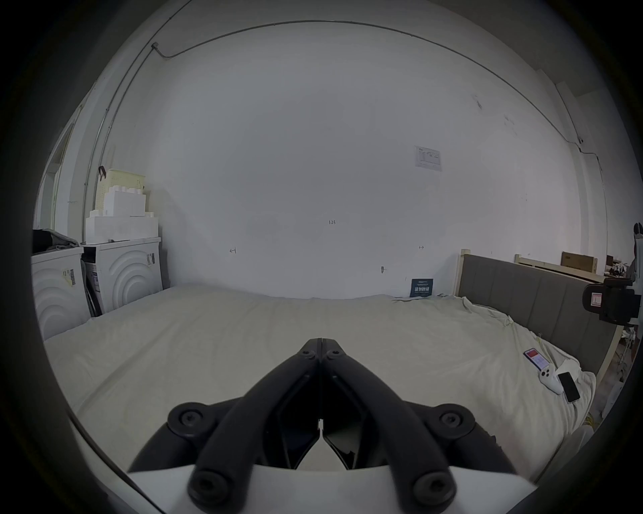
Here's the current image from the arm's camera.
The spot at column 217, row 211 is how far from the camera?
113.3 cm
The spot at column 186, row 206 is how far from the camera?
112.7 cm
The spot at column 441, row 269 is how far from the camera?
117.3 cm
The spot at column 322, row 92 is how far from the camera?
101.4 cm
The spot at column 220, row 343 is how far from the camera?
54.7 cm
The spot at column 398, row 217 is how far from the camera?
113.3 cm
